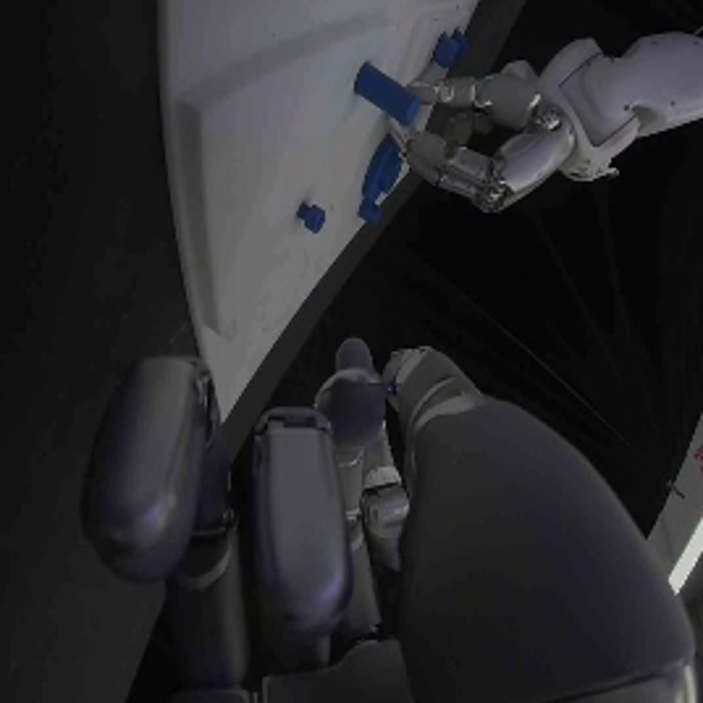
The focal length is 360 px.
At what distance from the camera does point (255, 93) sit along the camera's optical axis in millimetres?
123

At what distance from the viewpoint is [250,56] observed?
12.2 cm

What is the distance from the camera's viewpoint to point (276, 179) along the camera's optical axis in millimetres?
172

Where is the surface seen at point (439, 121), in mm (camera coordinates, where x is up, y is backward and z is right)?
(283, -496, 118)

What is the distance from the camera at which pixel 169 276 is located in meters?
0.158

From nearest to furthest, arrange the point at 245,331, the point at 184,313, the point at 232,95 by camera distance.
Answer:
the point at 232,95, the point at 184,313, the point at 245,331

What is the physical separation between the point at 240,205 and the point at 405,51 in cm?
18.0

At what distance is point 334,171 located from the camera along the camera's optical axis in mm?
244

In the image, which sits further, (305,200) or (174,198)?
(305,200)

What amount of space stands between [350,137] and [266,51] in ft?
0.381

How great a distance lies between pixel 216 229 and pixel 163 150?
34 millimetres

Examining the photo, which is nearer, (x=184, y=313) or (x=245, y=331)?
(x=184, y=313)

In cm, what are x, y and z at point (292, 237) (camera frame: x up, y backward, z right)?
(6.0, -23.4, -4.0)

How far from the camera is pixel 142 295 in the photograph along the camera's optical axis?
146 millimetres

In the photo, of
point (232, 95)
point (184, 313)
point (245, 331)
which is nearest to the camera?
point (232, 95)

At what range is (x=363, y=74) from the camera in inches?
7.36

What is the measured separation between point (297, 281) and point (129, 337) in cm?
17.5

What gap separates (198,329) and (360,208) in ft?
0.764

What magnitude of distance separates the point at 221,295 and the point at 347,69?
4.47 inches

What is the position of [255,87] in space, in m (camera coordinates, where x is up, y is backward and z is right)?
(0.078, -0.122, -0.039)

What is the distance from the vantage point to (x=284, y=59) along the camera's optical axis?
0.131 metres

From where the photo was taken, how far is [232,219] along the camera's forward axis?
152mm
